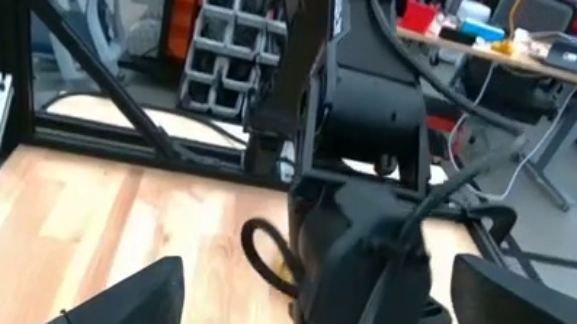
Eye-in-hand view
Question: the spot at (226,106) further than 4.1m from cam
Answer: no

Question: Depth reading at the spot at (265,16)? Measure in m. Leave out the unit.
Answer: 2.195

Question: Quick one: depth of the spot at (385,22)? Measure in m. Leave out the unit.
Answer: 0.326

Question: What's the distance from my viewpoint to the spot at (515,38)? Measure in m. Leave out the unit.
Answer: 2.605

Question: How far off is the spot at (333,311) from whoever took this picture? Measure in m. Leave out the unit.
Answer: 0.230

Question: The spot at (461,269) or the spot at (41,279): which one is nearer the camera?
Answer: spot at (461,269)

